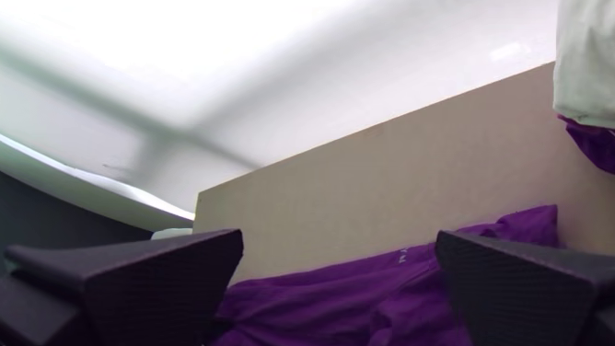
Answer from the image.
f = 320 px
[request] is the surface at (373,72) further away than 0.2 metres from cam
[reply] Yes
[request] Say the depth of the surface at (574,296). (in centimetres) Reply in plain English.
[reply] In this image, the depth of the surface at (574,296) is roughly 3.8 centimetres.
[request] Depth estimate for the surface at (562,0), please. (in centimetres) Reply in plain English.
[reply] Along the camera's viewing axis, the surface at (562,0) is 14.3 centimetres out.
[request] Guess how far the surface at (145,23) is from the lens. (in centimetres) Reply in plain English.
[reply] From the viewpoint of this photo, the surface at (145,23) is 40.5 centimetres away.
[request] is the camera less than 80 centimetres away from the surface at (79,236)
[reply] No
